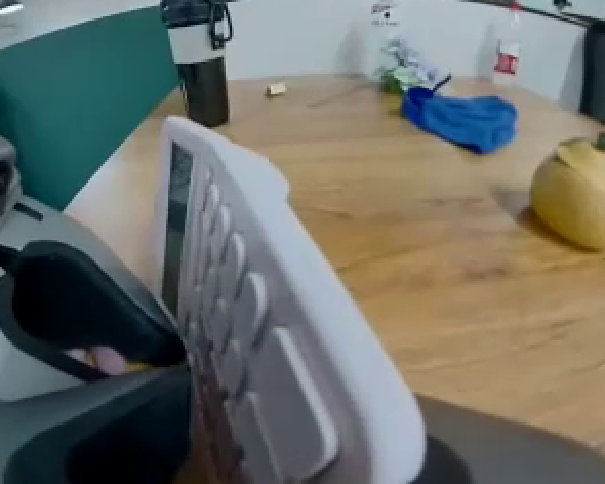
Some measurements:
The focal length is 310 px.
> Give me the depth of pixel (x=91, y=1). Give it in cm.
About 351.4 centimetres.
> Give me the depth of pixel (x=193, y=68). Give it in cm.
About 38.3 centimetres.
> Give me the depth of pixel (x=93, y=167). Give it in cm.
About 84.0 centimetres.
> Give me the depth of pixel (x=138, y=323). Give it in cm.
About 13.5 centimetres.
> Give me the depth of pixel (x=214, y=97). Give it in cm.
About 42.2 centimetres.
